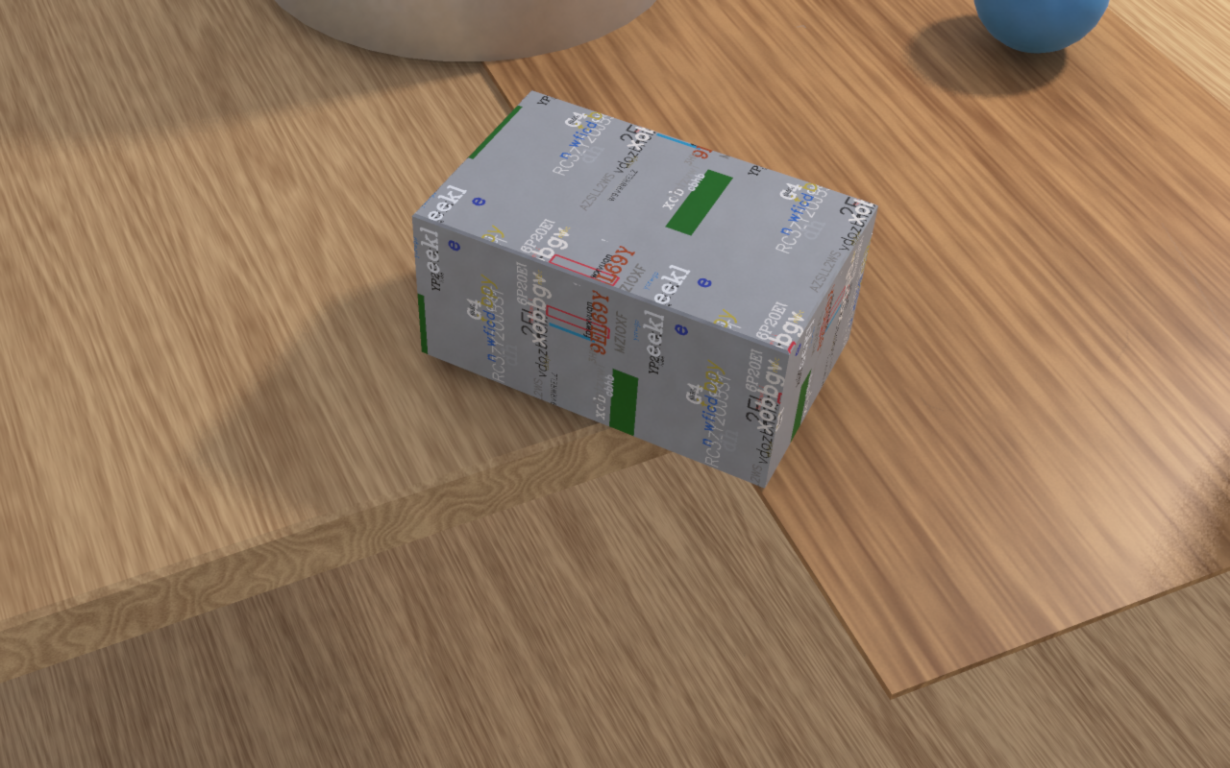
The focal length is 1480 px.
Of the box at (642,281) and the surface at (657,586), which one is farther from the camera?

The surface at (657,586).

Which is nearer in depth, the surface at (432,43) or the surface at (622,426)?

The surface at (622,426).

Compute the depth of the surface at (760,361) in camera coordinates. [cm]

42.2 cm.

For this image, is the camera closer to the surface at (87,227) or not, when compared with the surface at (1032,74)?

Yes.

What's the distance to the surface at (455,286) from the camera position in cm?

46.2 cm.

